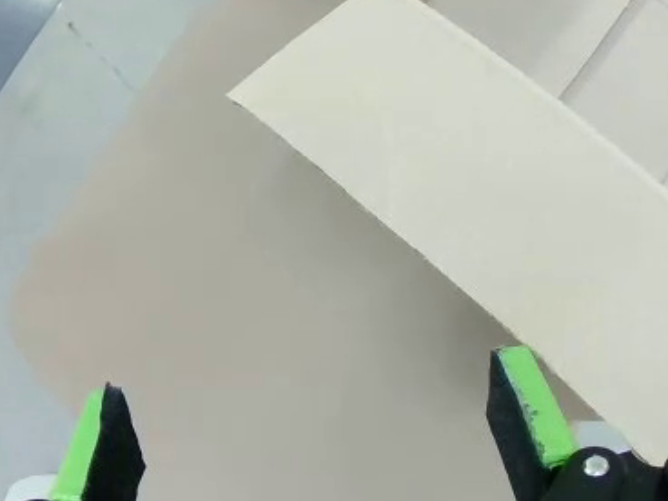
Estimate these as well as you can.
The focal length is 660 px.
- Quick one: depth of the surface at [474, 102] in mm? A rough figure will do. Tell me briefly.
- Around 344 mm.
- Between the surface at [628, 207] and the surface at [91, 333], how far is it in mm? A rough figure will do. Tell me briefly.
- My estimate is 461 mm.
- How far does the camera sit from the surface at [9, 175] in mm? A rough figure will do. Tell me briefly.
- 1736 mm, roughly.
